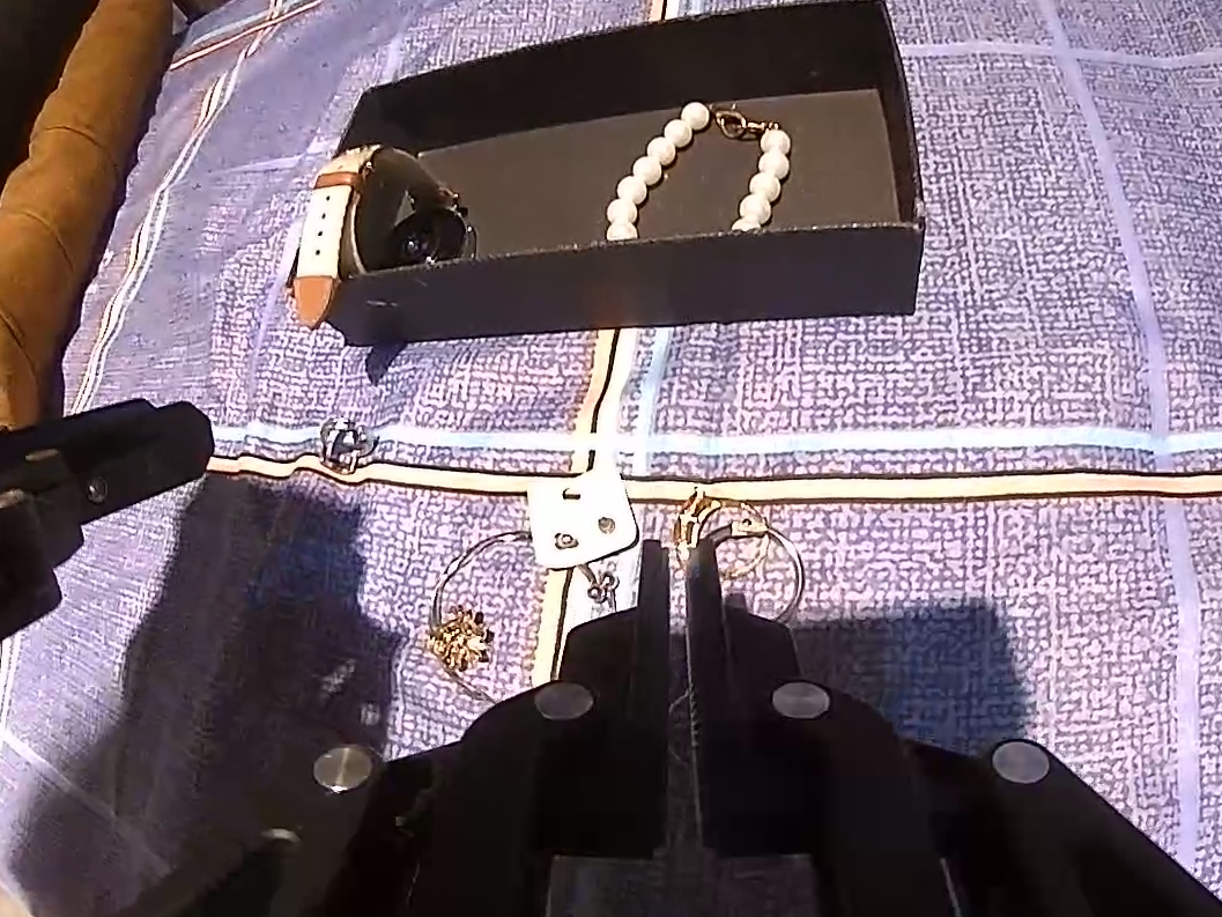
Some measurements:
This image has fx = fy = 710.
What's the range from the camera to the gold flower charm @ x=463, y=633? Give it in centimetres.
The camera is 19cm from the gold flower charm @ x=463, y=633.
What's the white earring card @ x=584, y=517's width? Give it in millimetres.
30mm wide.
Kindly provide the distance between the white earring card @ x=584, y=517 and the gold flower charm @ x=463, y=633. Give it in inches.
The distance is about 2in.
